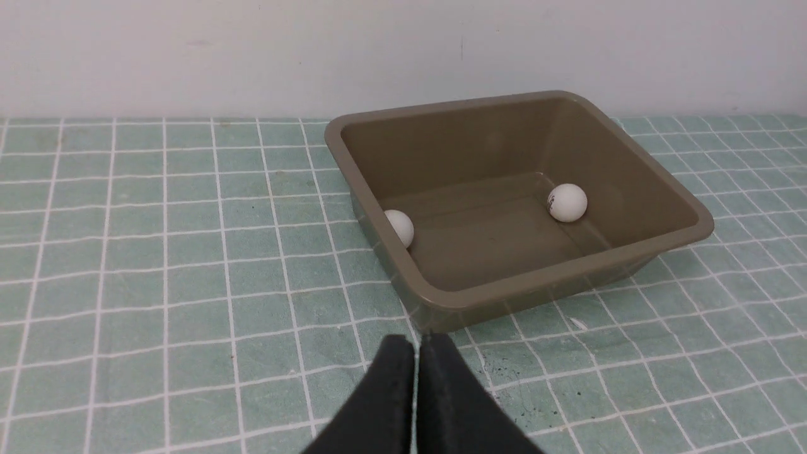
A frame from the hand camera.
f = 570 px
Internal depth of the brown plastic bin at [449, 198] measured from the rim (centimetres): 9.6
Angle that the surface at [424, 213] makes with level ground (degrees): 1
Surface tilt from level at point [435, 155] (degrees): 86
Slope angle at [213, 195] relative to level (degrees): 0
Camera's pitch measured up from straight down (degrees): 47
